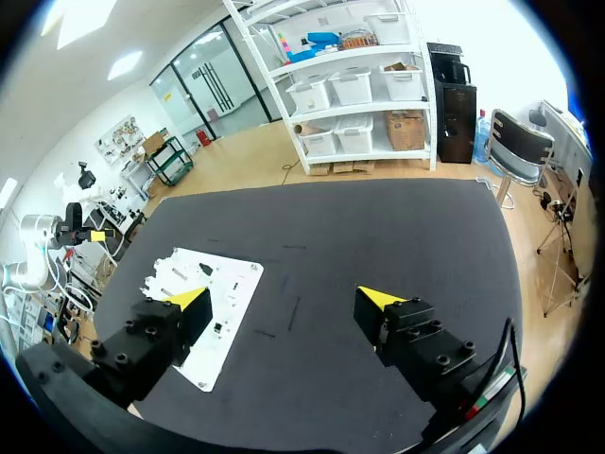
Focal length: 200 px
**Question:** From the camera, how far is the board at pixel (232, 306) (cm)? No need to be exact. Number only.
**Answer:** 31

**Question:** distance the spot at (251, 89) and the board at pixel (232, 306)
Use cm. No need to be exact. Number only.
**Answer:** 332

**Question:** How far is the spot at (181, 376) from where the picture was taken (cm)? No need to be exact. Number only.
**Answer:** 24

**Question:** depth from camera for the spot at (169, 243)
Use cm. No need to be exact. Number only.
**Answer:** 54

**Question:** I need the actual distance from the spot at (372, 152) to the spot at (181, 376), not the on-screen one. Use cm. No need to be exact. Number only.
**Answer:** 159

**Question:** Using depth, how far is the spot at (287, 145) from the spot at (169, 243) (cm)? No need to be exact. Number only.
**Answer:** 197

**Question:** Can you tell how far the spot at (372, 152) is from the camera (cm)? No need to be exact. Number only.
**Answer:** 135

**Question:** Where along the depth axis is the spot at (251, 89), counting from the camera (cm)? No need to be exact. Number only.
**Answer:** 268

